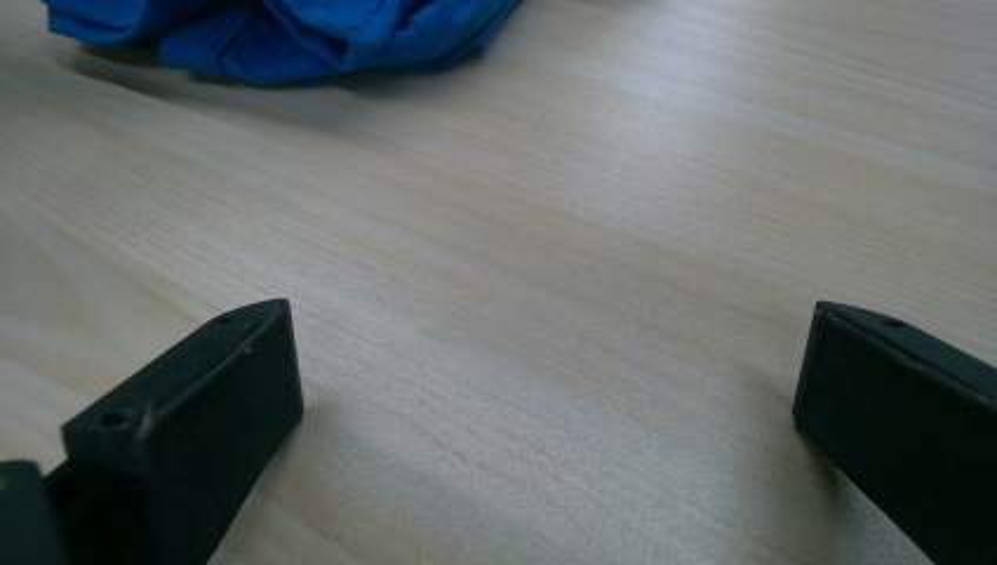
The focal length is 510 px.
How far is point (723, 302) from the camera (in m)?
0.110
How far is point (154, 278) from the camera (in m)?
0.114
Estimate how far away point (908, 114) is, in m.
0.147
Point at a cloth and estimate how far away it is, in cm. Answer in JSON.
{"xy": [295, 29], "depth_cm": 14.1}
